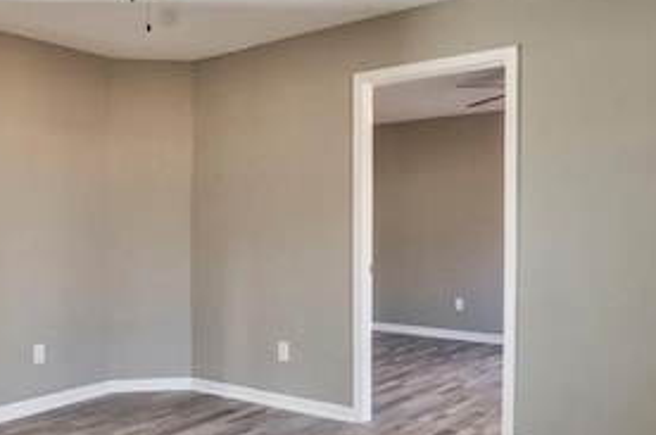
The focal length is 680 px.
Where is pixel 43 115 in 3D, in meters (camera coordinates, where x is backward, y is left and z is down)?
(-4.51, 1.96, -0.70)

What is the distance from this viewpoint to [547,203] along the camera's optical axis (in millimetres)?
3863

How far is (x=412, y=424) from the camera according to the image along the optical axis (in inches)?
173

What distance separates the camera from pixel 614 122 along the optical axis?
369 cm

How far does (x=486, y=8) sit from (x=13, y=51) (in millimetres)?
2927

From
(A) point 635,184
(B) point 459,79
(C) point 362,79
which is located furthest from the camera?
(B) point 459,79

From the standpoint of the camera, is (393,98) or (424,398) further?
(393,98)

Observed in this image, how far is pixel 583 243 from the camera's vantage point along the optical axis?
3757 mm

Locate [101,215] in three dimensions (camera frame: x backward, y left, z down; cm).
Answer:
(-491, 171, -1)

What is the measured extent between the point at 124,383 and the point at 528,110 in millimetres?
3329

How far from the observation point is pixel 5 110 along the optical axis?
4252 millimetres

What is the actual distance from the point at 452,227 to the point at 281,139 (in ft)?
12.6

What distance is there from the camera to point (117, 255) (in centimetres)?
499

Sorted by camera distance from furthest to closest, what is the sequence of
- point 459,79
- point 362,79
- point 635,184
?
point 459,79
point 362,79
point 635,184

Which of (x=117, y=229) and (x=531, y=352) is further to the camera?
(x=117, y=229)

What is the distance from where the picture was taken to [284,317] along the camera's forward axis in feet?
15.5

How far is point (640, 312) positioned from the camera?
11.8 feet

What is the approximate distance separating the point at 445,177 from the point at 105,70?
14.5 ft

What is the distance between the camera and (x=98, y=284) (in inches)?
192

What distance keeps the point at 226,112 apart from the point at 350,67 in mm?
1043

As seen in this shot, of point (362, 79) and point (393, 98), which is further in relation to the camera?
point (393, 98)

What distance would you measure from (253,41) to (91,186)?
1553mm

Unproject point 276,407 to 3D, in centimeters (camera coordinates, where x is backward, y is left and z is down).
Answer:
(-467, 37, 133)
